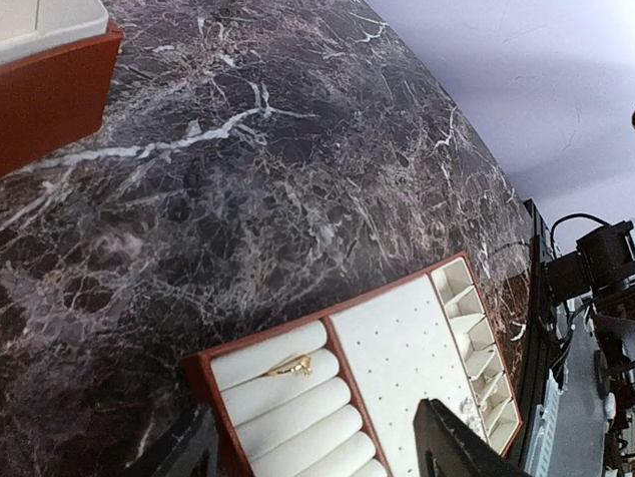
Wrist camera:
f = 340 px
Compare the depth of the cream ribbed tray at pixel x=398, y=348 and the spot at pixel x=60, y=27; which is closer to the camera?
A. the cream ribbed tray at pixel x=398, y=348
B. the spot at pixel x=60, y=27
B
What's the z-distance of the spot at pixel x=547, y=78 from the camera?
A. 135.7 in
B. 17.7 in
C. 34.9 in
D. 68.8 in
B
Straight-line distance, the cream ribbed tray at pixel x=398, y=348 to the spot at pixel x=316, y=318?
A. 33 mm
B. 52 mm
B
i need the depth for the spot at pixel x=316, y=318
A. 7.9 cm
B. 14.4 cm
B
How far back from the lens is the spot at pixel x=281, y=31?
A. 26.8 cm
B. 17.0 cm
A
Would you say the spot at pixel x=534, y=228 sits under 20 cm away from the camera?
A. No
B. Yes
A
